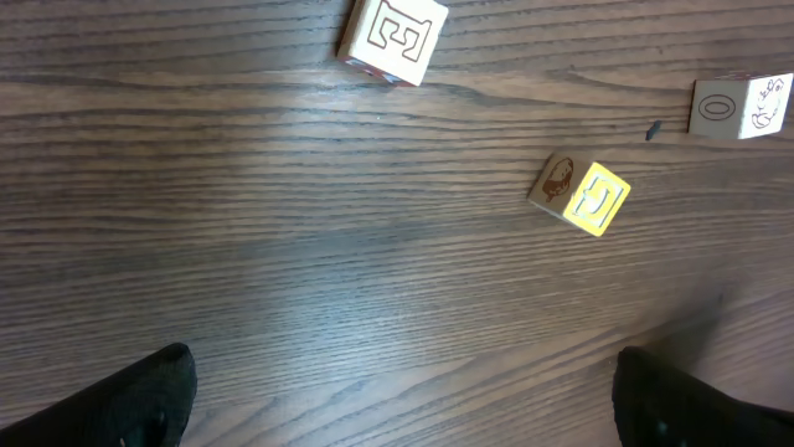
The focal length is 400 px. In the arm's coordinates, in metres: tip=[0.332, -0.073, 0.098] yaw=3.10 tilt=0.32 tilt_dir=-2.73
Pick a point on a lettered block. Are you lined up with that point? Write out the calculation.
Lettered block: pixel (740, 103)
Going straight down, the gripper lands at: (332, 225)
Error right in the image ~ 0.209 m
Error up in the image ~ 0.060 m
Image right, in the arm's axes = (cos(yaw), sin(yaw)) = (cos(3.10), sin(3.10)) = (-0.999, 0.042)
Image up, in the arm's axes = (-sin(yaw), cos(yaw)) = (-0.042, -0.999)
Move = error right * image right + error up * image up = 0.209 * (-0.999, 0.042) + 0.060 * (-0.042, -0.999) = (-0.211, -0.051) m
New position = tip + move = (0.332, -0.073) + (-0.211, -0.051) = (0.121, -0.124) m
Length of the move = sqrt((-0.211)**2 + (-0.051)**2) = 0.217 m
Lined up (within 0.02 m)? 0.217 >= 0.02, so no
